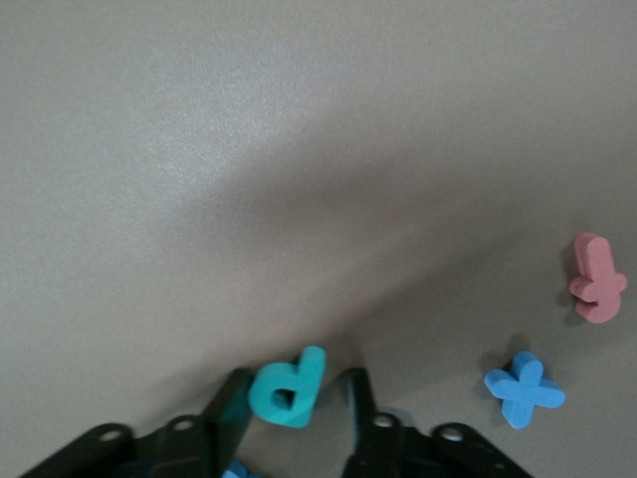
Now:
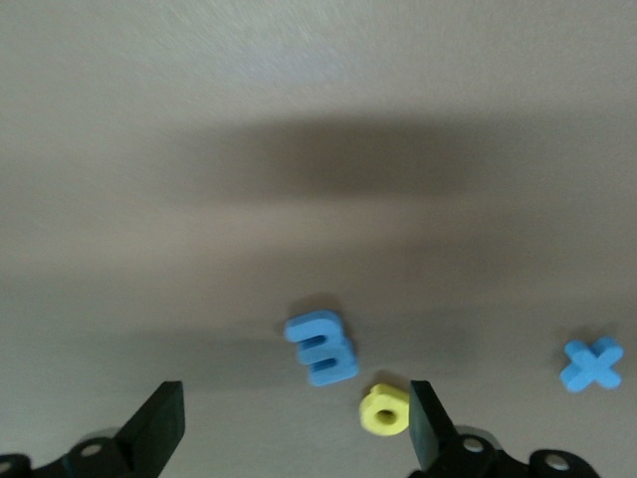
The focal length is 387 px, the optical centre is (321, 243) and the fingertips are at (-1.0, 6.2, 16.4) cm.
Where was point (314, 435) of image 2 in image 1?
out of view
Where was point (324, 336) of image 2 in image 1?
out of view
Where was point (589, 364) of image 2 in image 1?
[516, 392]
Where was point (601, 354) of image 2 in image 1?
[520, 375]
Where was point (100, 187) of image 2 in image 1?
out of view
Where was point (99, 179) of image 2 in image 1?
out of view
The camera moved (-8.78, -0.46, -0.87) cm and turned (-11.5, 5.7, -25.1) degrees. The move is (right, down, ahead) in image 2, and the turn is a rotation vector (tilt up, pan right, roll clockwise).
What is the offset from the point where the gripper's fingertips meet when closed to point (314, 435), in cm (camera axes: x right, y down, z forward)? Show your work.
In image 1: out of view, so can't triangulate
Depth by eye ≈ 20.5 cm
Right of the camera = (x - centre x) · depth / focal length = (314 - 321) · 20.5 / 387 = -0.4 cm
Down from the camera = (y - centre y) · depth / focal length = (435 - 243) · 20.5 / 387 = 10.2 cm
Offset = (right, down, depth) - fingertips = (-0.4, 10.2, 20.5) - (-1.0, 6.2, 16.4) = (0.6, 4.0, 4.1) cm
Between the fingers? no
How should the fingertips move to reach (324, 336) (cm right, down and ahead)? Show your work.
In image 1: out of view, so can't triangulate
Depth by eye ≈ 17.7 cm
Right of the camera = (x - centre x) · depth / focal length = (324 - 321) · 17.7 / 387 = 0.1 cm
Down from the camera = (y - centre y) · depth / focal length = (336 - 243) · 17.7 / 387 = 4.3 cm
Offset = (right, down, depth) - fingertips = (0.1, 4.3, 17.7) - (-1.0, 6.2, 16.4) = (1.1, -1.9, 1.3) cm
Between the fingers? no
